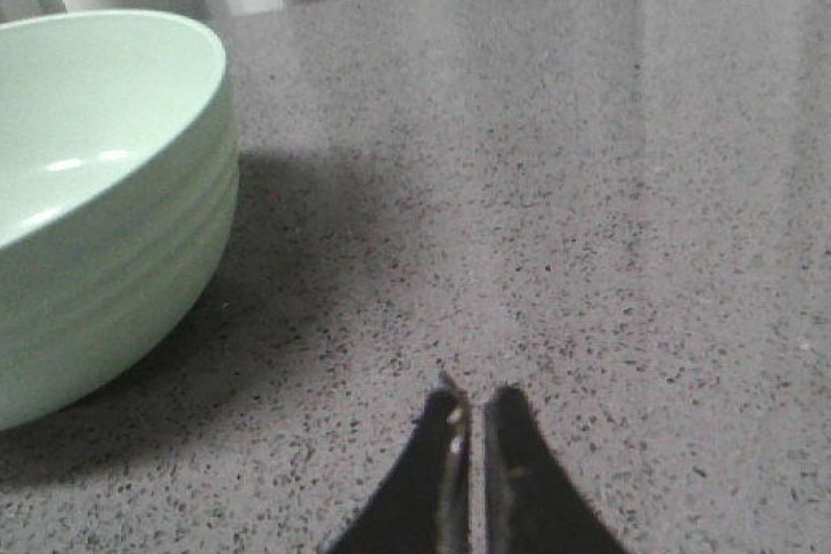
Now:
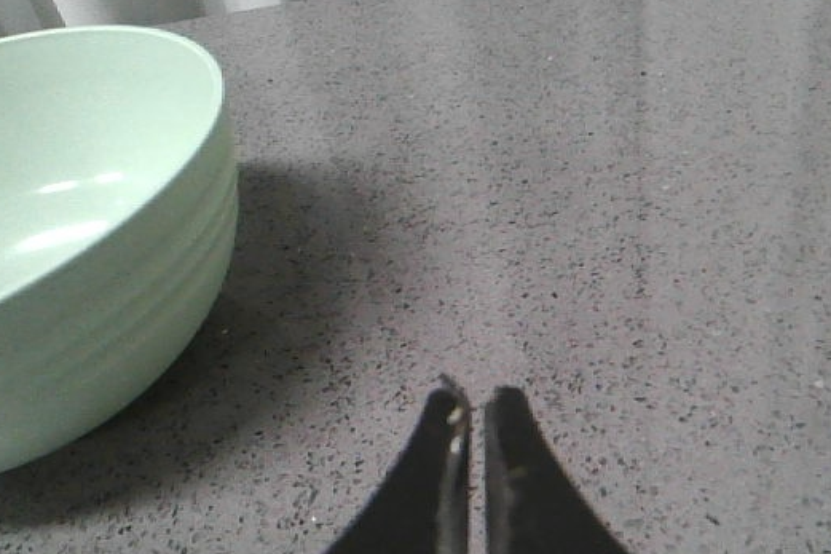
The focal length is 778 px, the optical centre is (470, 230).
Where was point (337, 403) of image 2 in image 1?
[333, 369]
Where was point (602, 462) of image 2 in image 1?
[592, 420]
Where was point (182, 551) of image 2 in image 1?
[180, 507]
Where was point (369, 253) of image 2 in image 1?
[366, 232]
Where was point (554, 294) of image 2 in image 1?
[547, 267]
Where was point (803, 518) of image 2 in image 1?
[787, 469]
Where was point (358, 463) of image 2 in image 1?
[353, 424]
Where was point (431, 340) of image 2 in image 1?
[426, 311]
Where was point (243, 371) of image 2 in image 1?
[241, 341]
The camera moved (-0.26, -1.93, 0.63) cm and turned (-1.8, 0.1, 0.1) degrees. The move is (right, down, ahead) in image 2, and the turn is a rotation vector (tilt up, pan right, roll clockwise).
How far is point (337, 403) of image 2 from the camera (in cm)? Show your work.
In image 1: (333, 369)
Lens distortion: small
Corrected for the turn = (333, 369) rotated by (1.8, -0.1, -0.1) degrees = (333, 344)
Shift in y = 344 − 403 = -59 px
Pixels from centre = 344 − 230 = 114 px
Depth = (focal length × move down − pixels from centre × move ahead) / shift = (778 × (-1.93) − 114 × 0.63) / (-59) = (-1501.54 − 71.82) / (-59) = -1573.36 / (-59) = 26.7 cm
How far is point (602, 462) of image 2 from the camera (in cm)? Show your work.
In image 1: (592, 420)
Lens distortion: small
Corrected for the turn = (592, 420) rotated by (1.8, -0.1, -0.1) degrees = (590, 394)
Shift in y = 394 − 462 = -68 px
Pixels from centre = 394 − 230 = 164 px
Depth = (focal length × move down − pixels from centre × move ahead) / shift = (778 × (-1.93) − 164 × 0.63) / (-68) = (-1501.54 − 103.32) / (-68) = -1604.86 / (-68) = 23.6 cm
